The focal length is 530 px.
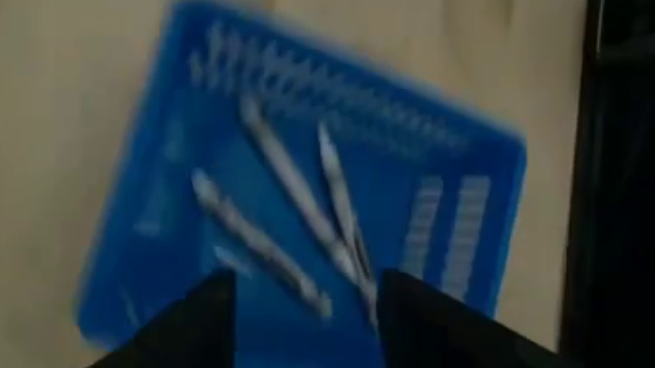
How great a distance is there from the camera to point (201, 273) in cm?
21.5

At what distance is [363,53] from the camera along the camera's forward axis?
26.3 centimetres

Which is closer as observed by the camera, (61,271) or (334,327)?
(61,271)

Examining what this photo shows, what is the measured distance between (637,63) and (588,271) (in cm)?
11.7

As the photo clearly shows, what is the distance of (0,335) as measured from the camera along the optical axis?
0.181m

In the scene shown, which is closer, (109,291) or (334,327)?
(109,291)

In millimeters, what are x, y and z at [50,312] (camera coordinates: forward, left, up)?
(189, 105, -49)

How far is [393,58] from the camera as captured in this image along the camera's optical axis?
10.65 inches

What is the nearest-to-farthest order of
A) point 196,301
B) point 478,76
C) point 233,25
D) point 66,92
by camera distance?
point 196,301
point 233,25
point 66,92
point 478,76

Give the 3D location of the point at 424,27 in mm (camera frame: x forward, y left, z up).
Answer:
(281, -48, 80)

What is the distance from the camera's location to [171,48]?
6.40 inches

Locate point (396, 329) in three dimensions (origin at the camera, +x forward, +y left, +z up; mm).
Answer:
(96, -12, -26)

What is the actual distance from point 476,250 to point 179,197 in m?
0.125

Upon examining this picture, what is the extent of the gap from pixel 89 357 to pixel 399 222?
151 mm

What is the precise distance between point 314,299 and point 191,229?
0.062 metres

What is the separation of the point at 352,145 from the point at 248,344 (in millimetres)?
99

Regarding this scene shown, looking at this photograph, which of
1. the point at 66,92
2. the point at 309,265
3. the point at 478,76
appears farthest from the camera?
the point at 478,76

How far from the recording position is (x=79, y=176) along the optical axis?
0.198m

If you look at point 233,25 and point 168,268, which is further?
point 168,268

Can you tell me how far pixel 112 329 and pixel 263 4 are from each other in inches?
6.17

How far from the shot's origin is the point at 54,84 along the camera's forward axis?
196 mm

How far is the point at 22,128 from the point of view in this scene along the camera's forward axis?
0.189m

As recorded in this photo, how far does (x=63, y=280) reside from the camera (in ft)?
0.631
